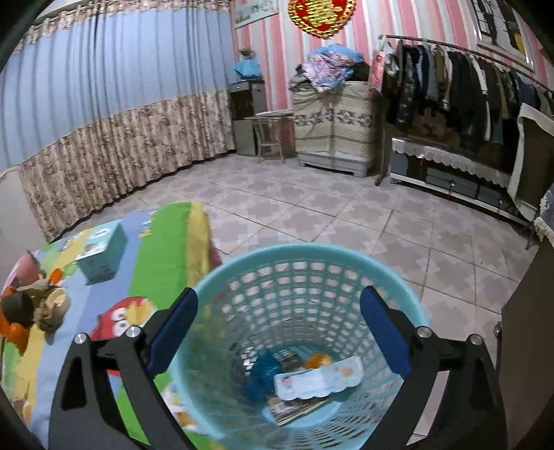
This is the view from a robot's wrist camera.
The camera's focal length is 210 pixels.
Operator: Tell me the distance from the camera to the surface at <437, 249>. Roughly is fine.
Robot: approx. 925 mm
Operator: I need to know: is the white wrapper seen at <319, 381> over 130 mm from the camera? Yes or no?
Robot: yes
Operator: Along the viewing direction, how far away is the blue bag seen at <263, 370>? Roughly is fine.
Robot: approx. 300 mm
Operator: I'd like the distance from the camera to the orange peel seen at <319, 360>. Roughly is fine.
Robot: approx. 325 mm
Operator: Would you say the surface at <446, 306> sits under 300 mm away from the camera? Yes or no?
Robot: no
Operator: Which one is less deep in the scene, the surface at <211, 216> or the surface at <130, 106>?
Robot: the surface at <211, 216>
